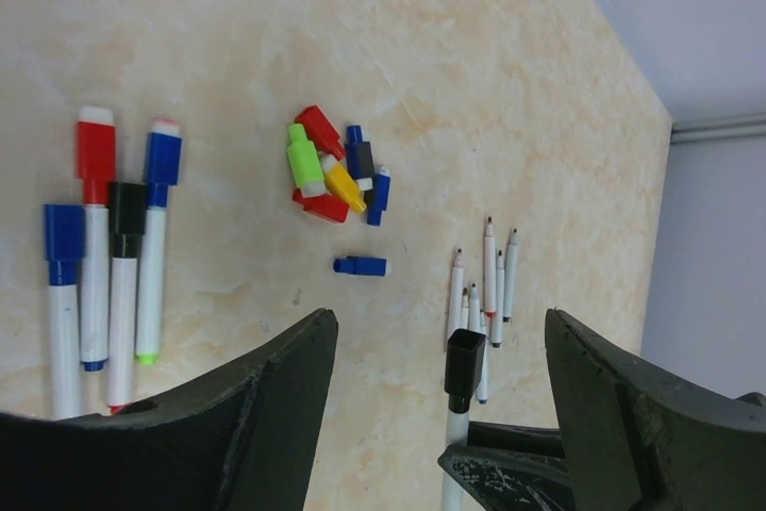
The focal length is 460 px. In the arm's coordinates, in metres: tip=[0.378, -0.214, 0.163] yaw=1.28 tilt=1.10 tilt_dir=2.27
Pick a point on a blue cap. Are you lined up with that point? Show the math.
Blue cap: pixel (65, 220)
Going straight down, the gripper lands at: (240, 285)
Gap right in the image: about -0.077 m
Gap up in the image: about 0.031 m
Image right, in the arm's axes = (cos(yaw), sin(yaw)) = (cos(1.28), sin(1.28)) = (0.287, 0.958)
Image up, in the arm's axes = (-sin(yaw), cos(yaw)) = (-0.958, 0.287)
Move = gap right * image right + gap up * image up = -0.077 * (0.287, 0.958) + 0.031 * (-0.958, 0.287) = (-0.052, -0.065) m
Target = tip + move = (0.378, -0.214) + (-0.052, -0.065) = (0.326, -0.279) m
Length of the move = sqrt((-0.052)^2 + (-0.065)^2) = 0.083 m
Lined up (within 0.02 m)? 0.083 >= 0.02, so no
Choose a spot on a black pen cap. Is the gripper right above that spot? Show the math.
Black pen cap: pixel (125, 192)
Going straight down, the gripper lands at: (240, 285)
Gap right in the image: about -0.056 m
Gap up in the image: about 0.045 m
Image right, in the arm's axes = (cos(yaw), sin(yaw)) = (cos(1.28), sin(1.28)) = (0.287, 0.958)
Image up, in the arm's axes = (-sin(yaw), cos(yaw)) = (-0.958, 0.287)
Move = gap right * image right + gap up * image up = -0.056 * (0.287, 0.958) + 0.045 * (-0.958, 0.287) = (-0.059, -0.041) m
Target = tip + move = (0.378, -0.214) + (-0.059, -0.041) = (0.319, -0.255) m
Length of the move = sqrt((-0.059)^2 + (-0.041)^2) = 0.072 m
Lined up (within 0.02 m)? 0.072 >= 0.02, so no
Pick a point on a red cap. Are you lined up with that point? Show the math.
Red cap: pixel (322, 133)
Going straight down, the gripper lands at: (240, 285)
Gap right in the image: about 0.042 m
Gap up in the image: about 0.087 m
Image right, in the arm's axes = (cos(yaw), sin(yaw)) = (cos(1.28), sin(1.28)) = (0.287, 0.958)
Image up, in the arm's axes = (-sin(yaw), cos(yaw)) = (-0.958, 0.287)
Move = gap right * image right + gap up * image up = 0.042 * (0.287, 0.958) + 0.087 * (-0.958, 0.287) = (-0.071, 0.065) m
Target = tip + move = (0.378, -0.214) + (-0.071, 0.065) = (0.307, -0.149) m
Length of the move = sqrt((-0.071)^2 + 0.065^2) = 0.096 m
Lined up (within 0.02 m)? 0.096 >= 0.02, so no
